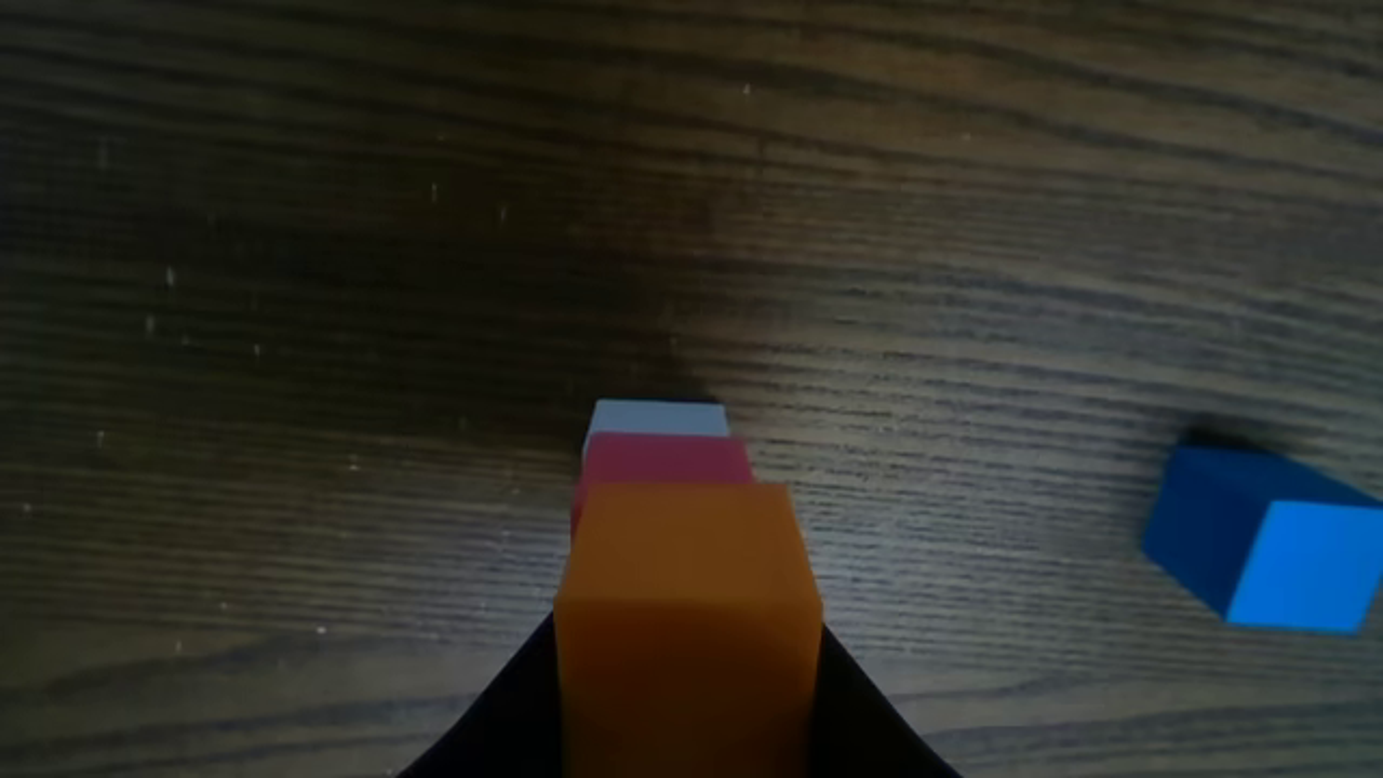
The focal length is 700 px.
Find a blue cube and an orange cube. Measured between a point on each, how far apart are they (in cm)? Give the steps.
Blue cube: at (1265, 532), depth ≈ 12.5 cm
Orange cube: at (688, 601), depth ≈ 7.2 cm
Offset in the image plane ≈ 10.5 cm
Depth offset = 12.5 − 7.2 = 5.3 cm
Total distance = √(offset in the image plane² + depth offset²) = √(10.5² + 5.3²) = 11.8 cm
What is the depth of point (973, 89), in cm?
12.6
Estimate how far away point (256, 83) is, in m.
0.12
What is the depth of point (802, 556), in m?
0.08
